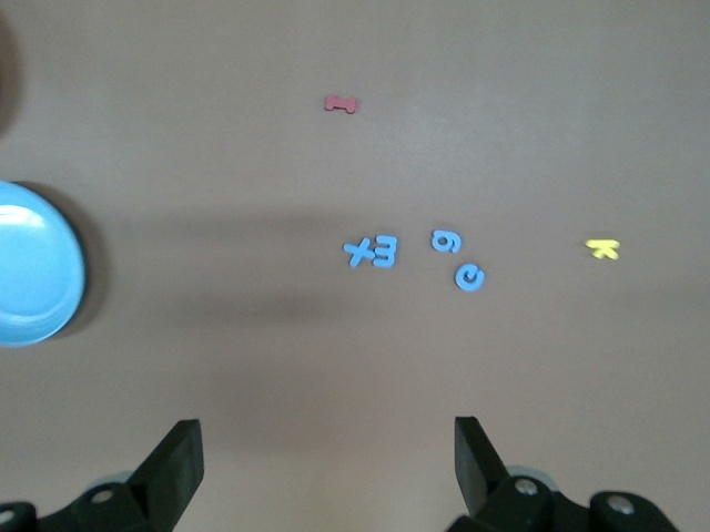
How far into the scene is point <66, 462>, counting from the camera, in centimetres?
59.9 cm.

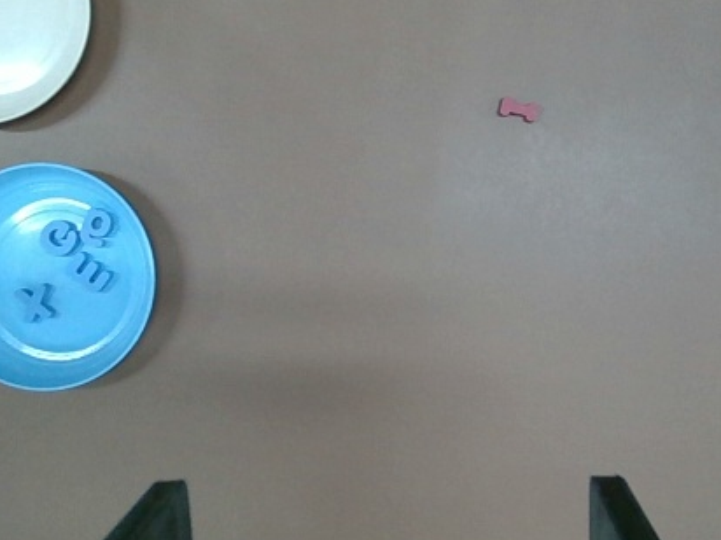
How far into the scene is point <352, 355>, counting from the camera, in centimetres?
62.1 cm.

